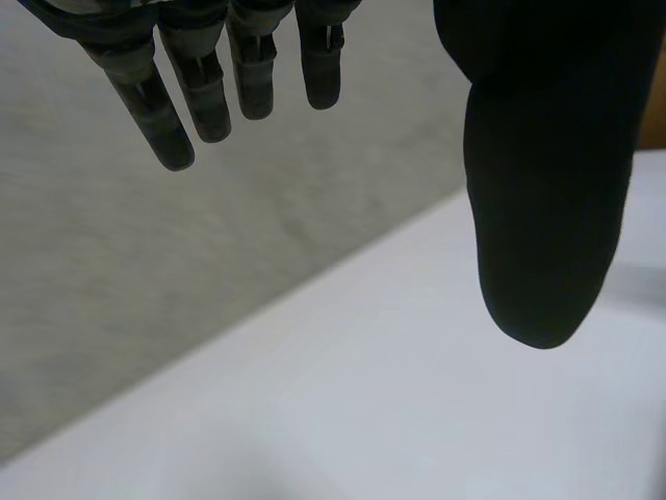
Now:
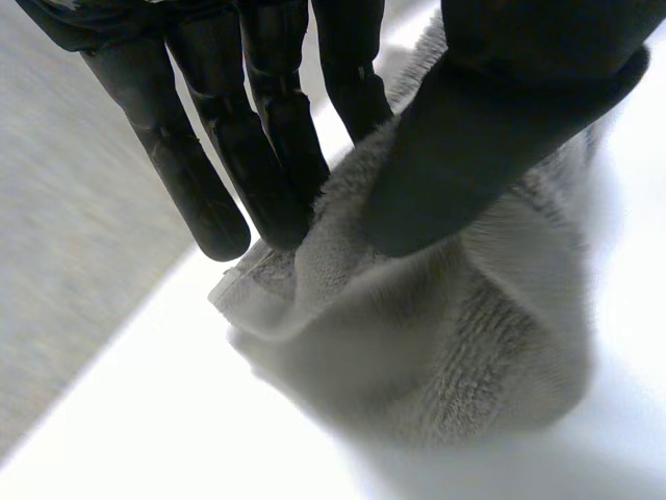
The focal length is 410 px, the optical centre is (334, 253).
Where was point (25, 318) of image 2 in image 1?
[127, 313]
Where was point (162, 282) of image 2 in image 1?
[245, 321]
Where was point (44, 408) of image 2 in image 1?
[105, 399]
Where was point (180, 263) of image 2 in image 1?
[266, 309]
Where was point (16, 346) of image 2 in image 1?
[109, 335]
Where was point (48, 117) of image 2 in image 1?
[219, 152]
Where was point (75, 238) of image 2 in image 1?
[194, 258]
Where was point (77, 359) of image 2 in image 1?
[149, 364]
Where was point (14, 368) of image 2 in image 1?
[98, 353]
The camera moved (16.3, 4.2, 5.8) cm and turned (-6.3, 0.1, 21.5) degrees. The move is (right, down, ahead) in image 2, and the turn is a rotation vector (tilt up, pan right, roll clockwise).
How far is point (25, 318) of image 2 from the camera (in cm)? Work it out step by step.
Match in image 1: (127, 313)
Lens distortion: small
With the camera's turn undone = (127, 313) rotated by (6.3, -0.1, -21.5) degrees = (158, 339)
Parallax in x = 158 - 25 = 133 px
Pixels from centre = 158 - 334 = -176 px
Depth = (focal length * move right - pixels from centre * move ahead) / parallax = (410 * 16.3 - (-176) * 5.8) / 133 = (6683 - (-1020.8)) / 133 = 7703.8 / 133 = 57.9 cm
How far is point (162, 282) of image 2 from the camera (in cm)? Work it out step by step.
Match in image 1: (245, 321)
Lens distortion: small
With the camera's turn undone = (245, 321) rotated by (6.3, -0.1, -21.5) degrees = (268, 304)
Parallax in x = 268 - 162 = 106 px
Pixels from centre = 268 - 334 = -66 px
Depth = (focal length * move right - pixels from centre * move ahead) / parallax = (410 * 16.3 - (-66) * 5.8) / 106 = (6683 - (-382.8)) / 106 = 7065.8 / 106 = 66.7 cm
